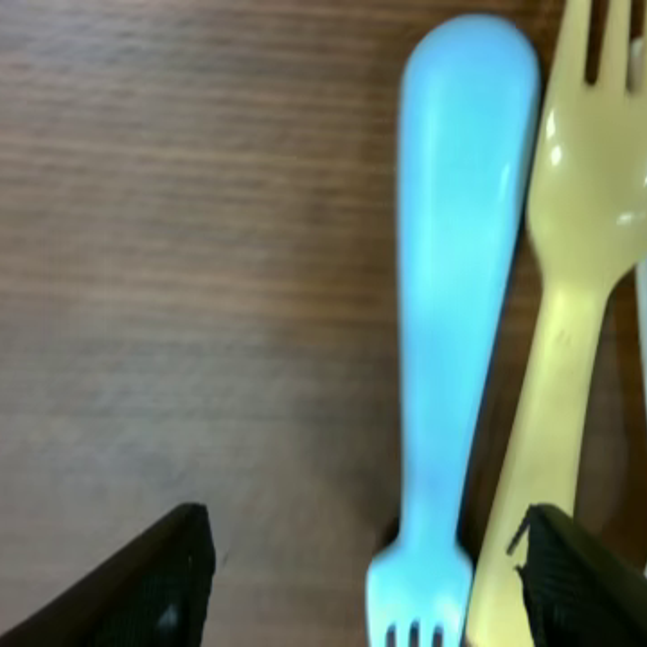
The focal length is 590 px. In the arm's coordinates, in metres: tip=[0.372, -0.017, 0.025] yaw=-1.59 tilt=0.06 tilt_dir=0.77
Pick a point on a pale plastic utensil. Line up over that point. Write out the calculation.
Pale plastic utensil: at (469, 92)
Spot straight below the gripper: (375, 416)
Error right in the image ≈ 0.015 m
Error up in the image ≈ 0.065 m
Image right, in the arm's axes = (cos(yaw), sin(yaw)) = (cos(-1.59), sin(-1.59)) = (-0.019, -1.000)
Image up, in the arm's axes = (-sin(yaw), cos(yaw)) = (1.000, -0.019)
Move = error right × image right + error up × image up = 0.015 × (-0.019, -1.000) + 0.065 × (1.000, -0.019) = (0.065, -0.016) m
Target = tip + move = (0.372, -0.017) + (0.065, -0.016) = (0.437, -0.033) m
Distance to move = √(0.065² + (-0.016)²) = 0.067 m
Lined up already (within 0.02 m)? 0.067 ≥ 0.02, so no
